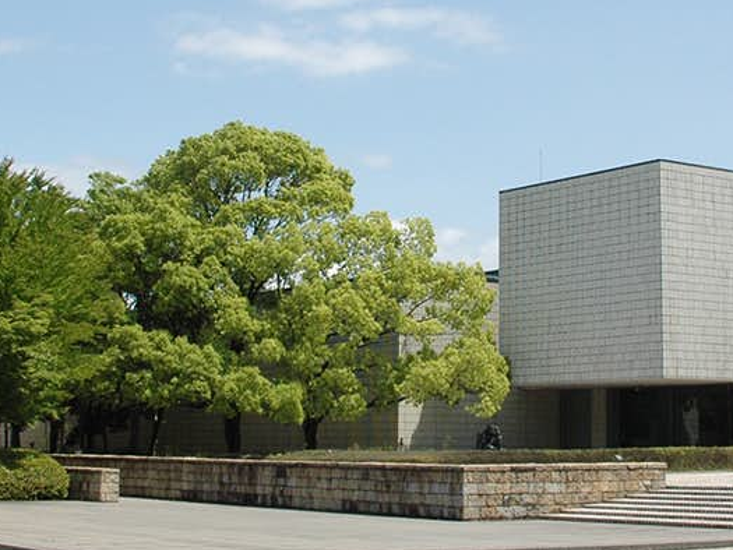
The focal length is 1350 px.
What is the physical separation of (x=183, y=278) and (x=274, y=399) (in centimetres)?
471

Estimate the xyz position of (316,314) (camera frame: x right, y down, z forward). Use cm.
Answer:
(-149, 119, 4062)

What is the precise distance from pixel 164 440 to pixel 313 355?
673 inches

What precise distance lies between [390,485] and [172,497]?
27.5 feet

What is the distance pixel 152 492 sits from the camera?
104ft

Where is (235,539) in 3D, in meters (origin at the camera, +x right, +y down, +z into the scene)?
(-1.69, 3.43, 17.84)

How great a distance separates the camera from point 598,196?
4550 centimetres

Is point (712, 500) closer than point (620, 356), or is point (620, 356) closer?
point (712, 500)

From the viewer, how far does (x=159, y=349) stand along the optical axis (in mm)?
41451

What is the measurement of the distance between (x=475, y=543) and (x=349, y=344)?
24390 millimetres

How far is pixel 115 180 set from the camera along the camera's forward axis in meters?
46.1

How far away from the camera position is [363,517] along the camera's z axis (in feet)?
78.6

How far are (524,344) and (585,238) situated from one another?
4.57 m

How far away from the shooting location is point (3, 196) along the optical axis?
105 ft

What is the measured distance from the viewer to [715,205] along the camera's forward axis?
44.4m

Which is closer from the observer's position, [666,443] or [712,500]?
[712,500]

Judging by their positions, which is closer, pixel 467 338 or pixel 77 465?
pixel 77 465

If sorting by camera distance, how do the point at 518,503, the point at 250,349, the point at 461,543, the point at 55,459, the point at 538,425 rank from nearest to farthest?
the point at 461,543, the point at 518,503, the point at 55,459, the point at 250,349, the point at 538,425

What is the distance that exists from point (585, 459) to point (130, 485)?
38.5 ft

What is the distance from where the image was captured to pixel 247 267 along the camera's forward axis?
4172 centimetres

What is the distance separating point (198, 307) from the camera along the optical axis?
42356mm

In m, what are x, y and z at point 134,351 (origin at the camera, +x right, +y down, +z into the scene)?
(-6.90, 2.26, 41.00)

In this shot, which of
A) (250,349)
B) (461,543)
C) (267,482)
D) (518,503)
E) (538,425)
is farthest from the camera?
(538,425)
